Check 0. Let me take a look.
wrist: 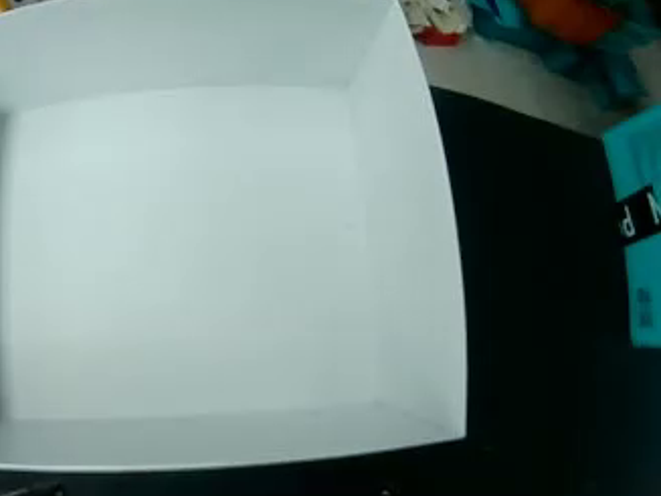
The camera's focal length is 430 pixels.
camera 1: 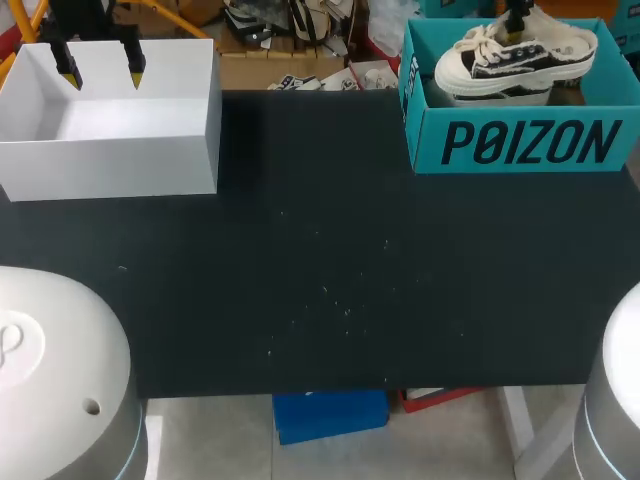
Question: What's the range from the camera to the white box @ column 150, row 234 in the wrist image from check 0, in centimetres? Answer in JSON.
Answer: {"result_cm": 32.8}

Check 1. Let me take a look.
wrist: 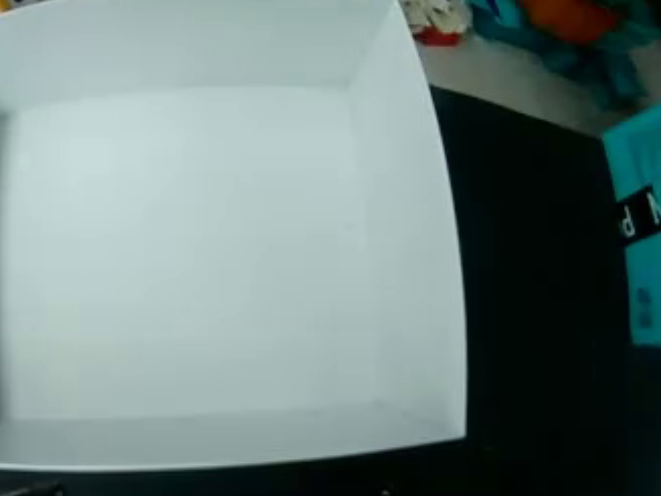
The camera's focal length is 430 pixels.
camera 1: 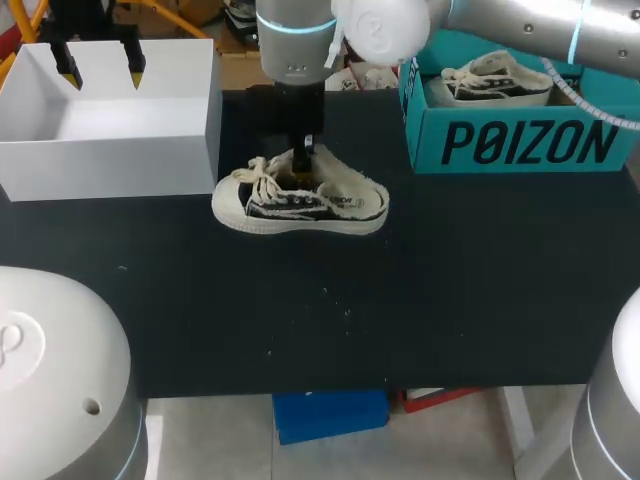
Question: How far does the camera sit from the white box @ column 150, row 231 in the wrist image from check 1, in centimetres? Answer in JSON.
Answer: {"result_cm": 32.8}

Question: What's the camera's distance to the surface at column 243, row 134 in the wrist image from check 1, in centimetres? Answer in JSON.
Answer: {"result_cm": 36.6}

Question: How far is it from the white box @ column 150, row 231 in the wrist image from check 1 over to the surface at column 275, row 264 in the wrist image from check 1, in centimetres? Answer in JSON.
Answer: {"result_cm": 10.7}

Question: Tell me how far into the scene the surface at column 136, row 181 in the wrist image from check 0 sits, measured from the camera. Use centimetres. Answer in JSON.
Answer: {"result_cm": 33.4}

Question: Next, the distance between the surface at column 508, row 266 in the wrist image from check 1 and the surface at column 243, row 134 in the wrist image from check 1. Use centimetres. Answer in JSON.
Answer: {"result_cm": 28.4}

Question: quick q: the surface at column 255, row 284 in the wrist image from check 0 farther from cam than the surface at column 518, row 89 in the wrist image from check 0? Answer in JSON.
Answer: {"result": false}

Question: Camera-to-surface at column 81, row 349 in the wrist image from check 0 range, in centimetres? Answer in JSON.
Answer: {"result_cm": 29.4}

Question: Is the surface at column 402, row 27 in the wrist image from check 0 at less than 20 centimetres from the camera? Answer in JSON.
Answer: {"result": false}

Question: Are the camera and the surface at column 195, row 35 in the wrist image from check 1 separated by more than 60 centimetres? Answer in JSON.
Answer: {"result": false}

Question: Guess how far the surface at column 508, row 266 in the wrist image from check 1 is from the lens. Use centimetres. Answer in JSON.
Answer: {"result_cm": 41.5}

